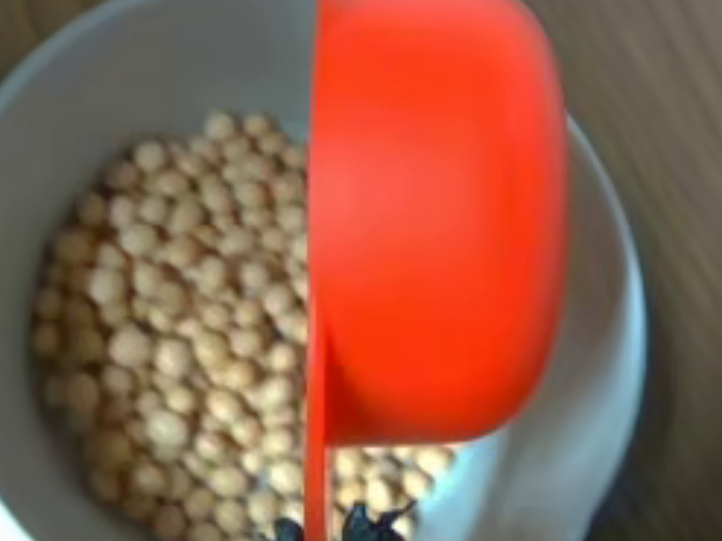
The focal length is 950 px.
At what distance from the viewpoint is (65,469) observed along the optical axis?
0.170 m

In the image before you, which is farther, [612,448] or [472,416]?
[612,448]

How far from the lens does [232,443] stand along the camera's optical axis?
0.590 feet

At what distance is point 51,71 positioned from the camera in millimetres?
157

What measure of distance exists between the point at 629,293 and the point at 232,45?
0.283 ft

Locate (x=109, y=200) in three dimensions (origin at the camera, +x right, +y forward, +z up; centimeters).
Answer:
(-5.1, 19.0, 1.4)

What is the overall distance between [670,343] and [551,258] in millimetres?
174

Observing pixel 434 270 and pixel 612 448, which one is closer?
pixel 434 270

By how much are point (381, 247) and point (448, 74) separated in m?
0.020

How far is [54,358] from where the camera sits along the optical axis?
7.00 inches

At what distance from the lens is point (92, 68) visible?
16.4 centimetres

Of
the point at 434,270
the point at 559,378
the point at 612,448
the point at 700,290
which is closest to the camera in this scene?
the point at 434,270

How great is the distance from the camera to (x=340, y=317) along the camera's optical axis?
0.096m

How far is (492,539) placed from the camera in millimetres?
164

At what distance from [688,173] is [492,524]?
0.149m

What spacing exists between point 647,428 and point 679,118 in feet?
0.305

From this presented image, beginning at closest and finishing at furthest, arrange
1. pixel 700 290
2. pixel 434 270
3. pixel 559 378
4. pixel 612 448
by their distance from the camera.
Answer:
1. pixel 434 270
2. pixel 612 448
3. pixel 559 378
4. pixel 700 290

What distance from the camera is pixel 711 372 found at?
0.261 metres

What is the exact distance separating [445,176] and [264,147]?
0.356 ft

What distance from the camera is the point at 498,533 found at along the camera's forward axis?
16.4cm

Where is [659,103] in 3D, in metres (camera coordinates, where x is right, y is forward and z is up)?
(0.087, 0.283, 0.049)

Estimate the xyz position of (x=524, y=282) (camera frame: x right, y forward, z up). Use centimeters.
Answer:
(1.7, 9.8, -0.1)

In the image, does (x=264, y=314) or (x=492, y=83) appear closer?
(x=492, y=83)
